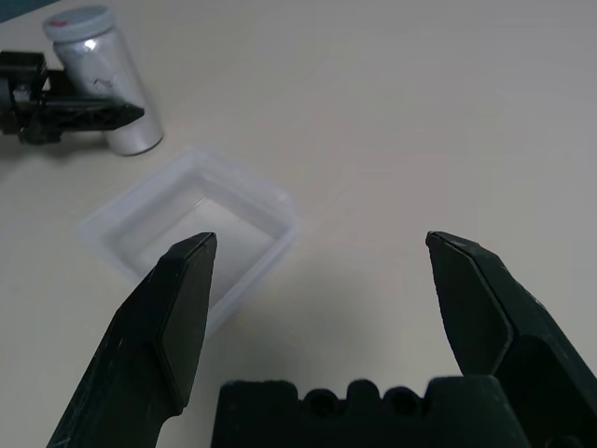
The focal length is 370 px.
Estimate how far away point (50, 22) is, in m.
0.287
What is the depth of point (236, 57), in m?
0.486
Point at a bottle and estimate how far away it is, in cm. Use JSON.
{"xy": [90, 47], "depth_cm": 29.3}
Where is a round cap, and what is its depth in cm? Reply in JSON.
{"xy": [79, 23], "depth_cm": 28.5}
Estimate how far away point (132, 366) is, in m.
0.074
